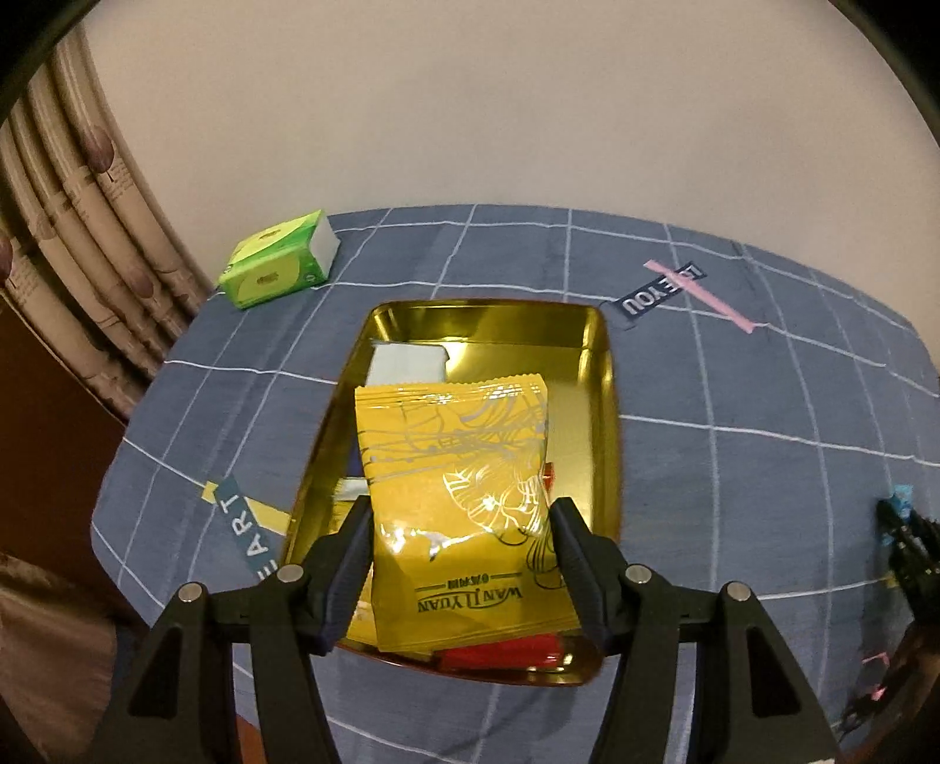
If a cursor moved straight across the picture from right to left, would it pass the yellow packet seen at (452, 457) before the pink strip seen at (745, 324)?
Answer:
No
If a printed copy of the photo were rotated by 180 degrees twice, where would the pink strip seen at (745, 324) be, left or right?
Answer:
Right
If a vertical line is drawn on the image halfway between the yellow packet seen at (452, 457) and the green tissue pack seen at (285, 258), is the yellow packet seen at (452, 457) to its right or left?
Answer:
Right
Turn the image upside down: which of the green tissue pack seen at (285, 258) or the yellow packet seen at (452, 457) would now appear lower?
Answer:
The green tissue pack
